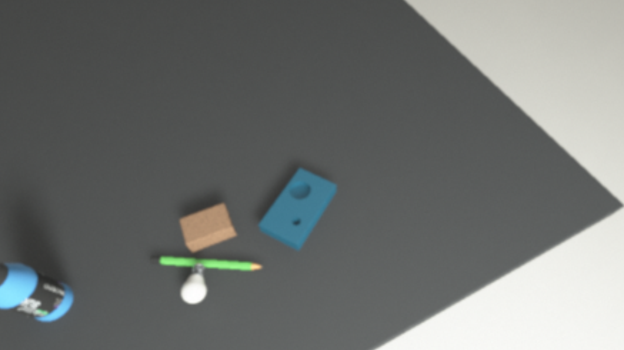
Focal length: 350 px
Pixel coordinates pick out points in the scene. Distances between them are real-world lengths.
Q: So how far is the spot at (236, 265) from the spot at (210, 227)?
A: 5.6 centimeters
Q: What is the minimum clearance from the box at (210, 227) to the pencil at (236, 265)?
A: 1.0 centimeters
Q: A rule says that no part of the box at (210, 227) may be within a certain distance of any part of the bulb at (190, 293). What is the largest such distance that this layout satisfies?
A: 2.4 centimeters
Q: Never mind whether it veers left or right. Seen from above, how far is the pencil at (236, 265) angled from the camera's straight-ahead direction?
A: 81 deg
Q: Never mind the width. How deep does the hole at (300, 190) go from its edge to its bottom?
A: 0.9 centimeters
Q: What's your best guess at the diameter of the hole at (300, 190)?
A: 2.8 centimeters
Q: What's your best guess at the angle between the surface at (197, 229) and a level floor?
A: 0 deg
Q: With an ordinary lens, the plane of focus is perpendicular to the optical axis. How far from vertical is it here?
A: 55 deg
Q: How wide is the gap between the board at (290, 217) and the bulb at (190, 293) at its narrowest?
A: 7.9 centimeters
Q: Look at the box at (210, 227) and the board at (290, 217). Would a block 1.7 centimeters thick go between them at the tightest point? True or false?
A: True
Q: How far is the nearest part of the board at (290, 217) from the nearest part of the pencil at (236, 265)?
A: 3.9 centimeters
